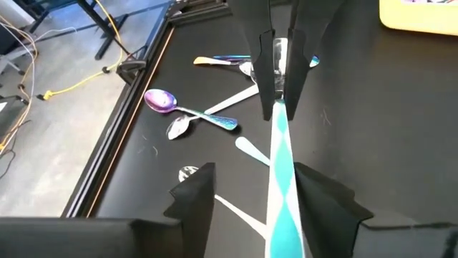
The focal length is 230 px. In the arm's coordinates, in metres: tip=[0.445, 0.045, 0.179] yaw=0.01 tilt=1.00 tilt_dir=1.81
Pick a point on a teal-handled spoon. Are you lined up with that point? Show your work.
Teal-handled spoon: pixel (159, 99)
Where the gripper would land, going straight down: (296, 239)
Gap right in the picture ≈ -0.197 m
Gap up in the picture ≈ 0.234 m
Picture right, in the arm's axes = (cos(yaw), sin(yaw)) = (cos(0.01), sin(0.01)) = (1.000, 0.010)
Picture up, in the arm's axes = (-sin(yaw), cos(yaw)) = (-0.010, 1.000)
Move = gap right × picture right + gap up × picture up = -0.197 × (1.000, 0.010) + 0.234 × (-0.010, 1.000) = (-0.199, 0.232) m
Target = tip + move = (0.445, 0.045) + (-0.199, 0.232) = (0.246, 0.277) m
Length of the move = √((-0.199)² + 0.232²) = 0.306 m
Lined up (within 0.02 m)? 0.306 ≥ 0.02, so no
